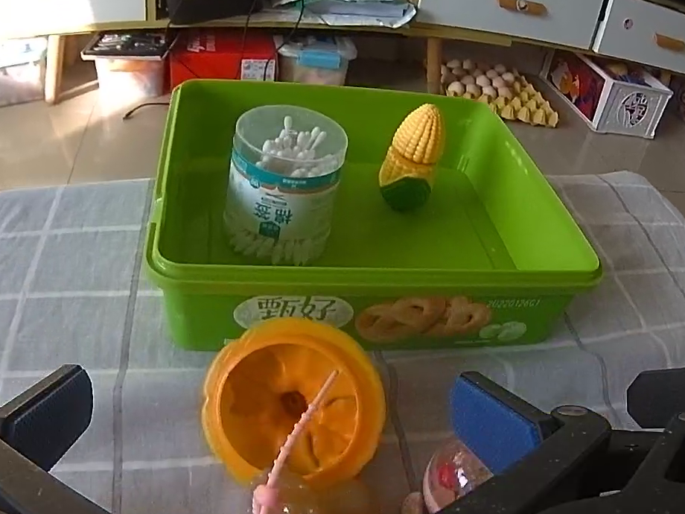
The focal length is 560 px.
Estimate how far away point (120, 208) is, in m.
0.387
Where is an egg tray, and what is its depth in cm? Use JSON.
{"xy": [501, 89], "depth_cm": 128.5}
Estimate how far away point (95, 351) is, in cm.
29.6
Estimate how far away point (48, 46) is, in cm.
107.5
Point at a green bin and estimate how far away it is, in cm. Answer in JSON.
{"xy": [369, 287], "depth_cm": 26.4}
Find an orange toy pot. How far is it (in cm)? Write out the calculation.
Position in the image: (261, 381)
Endpoints: (204, 397), (385, 409)
Size in the image = sqrt((385 - 204)^2 + (409 - 397)^2) = 181 px
Real size: about 8.3 cm
Distance from the camera = focal length * real size / size in the image = 560 * 8.3 / 181 = 25.7 cm
